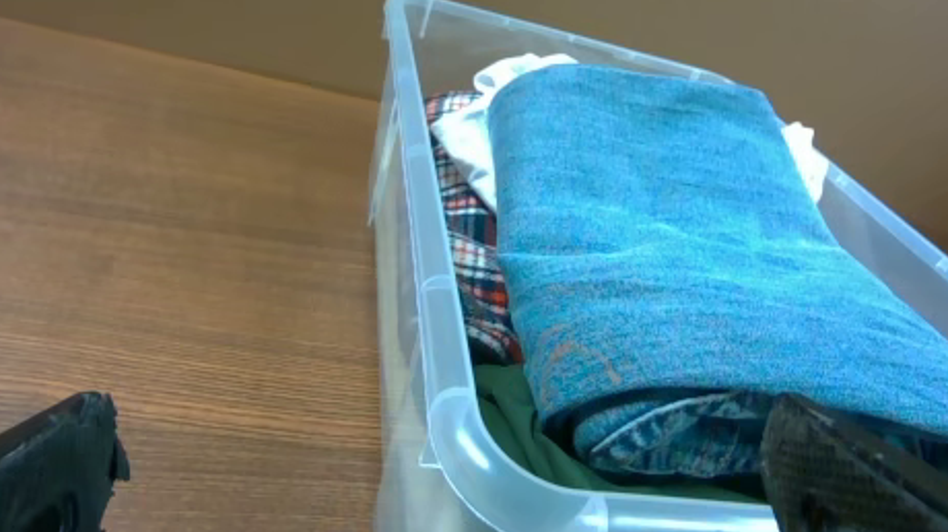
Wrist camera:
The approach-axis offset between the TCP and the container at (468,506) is 2.6cm.
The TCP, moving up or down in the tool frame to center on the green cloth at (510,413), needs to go 10.3cm down.
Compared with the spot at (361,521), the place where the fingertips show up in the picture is higher.
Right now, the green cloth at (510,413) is 15.1cm from the gripper tips.
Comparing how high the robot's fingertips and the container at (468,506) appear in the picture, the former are higher.
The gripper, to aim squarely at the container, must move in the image down.
